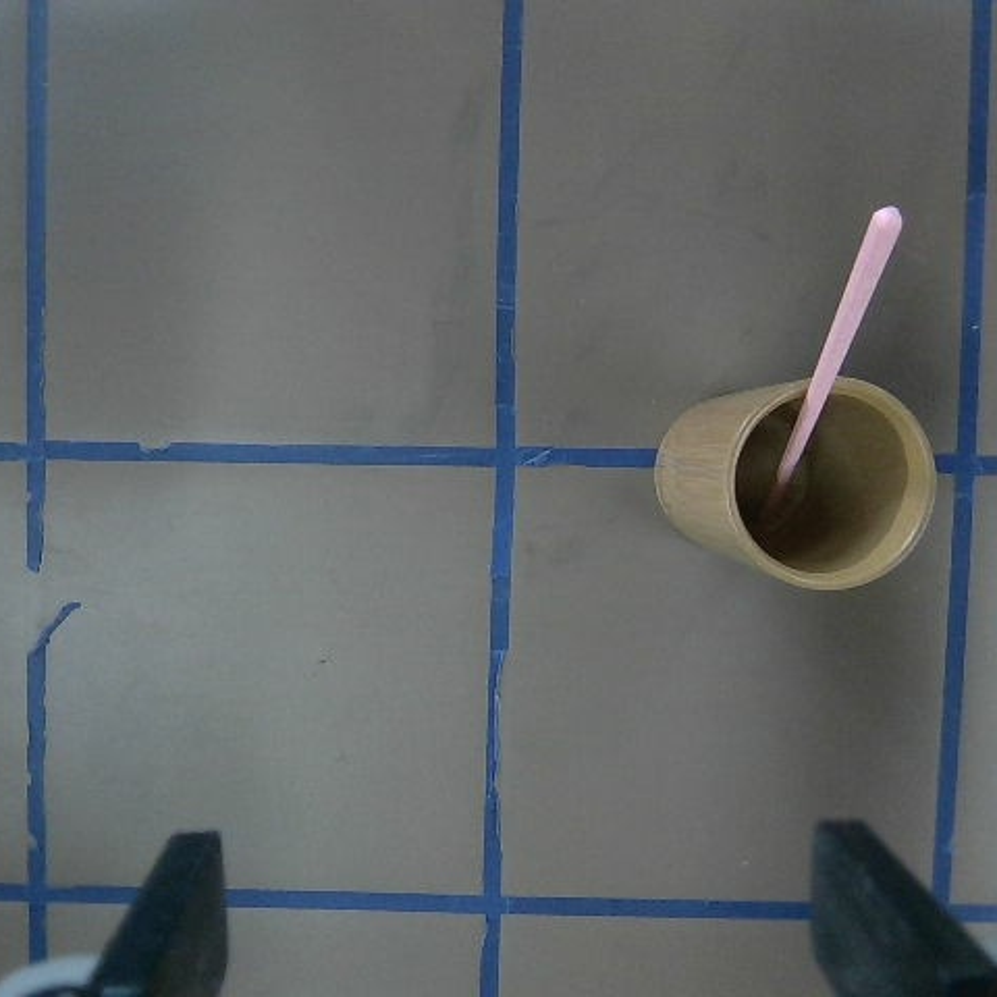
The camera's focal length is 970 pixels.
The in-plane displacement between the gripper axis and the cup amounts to 169 mm to the right and 22 mm up.
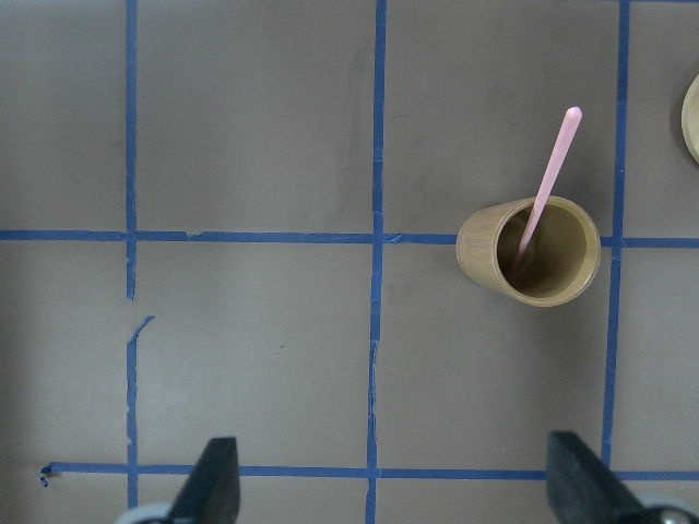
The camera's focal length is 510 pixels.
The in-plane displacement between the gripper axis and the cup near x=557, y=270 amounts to 161 mm to the right and 21 mm up.
